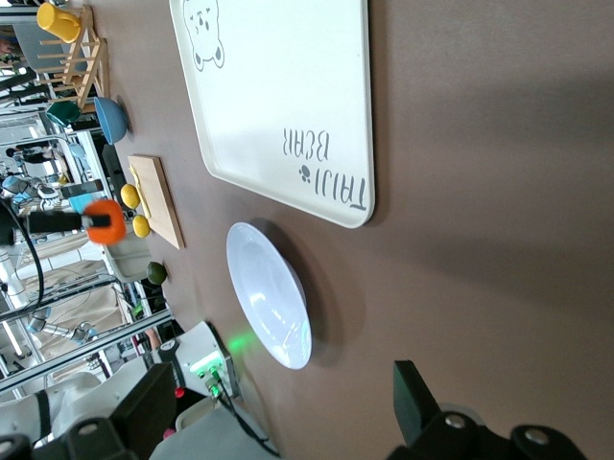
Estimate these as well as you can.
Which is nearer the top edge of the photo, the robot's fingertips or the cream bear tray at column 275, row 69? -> The cream bear tray at column 275, row 69
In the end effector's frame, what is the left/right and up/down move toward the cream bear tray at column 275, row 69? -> Left 2.1 centimetres, up 19.9 centimetres
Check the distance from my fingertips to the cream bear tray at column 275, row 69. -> 31.3 centimetres
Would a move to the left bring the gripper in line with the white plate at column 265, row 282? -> Yep
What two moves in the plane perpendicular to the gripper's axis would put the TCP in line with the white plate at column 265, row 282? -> Left 5.2 centimetres, down 6.4 centimetres
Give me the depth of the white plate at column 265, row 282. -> 56.5 centimetres
